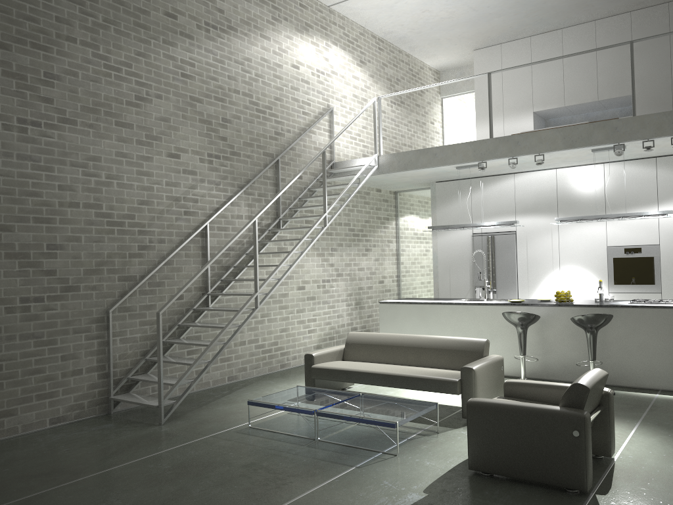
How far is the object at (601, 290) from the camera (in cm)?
764.5
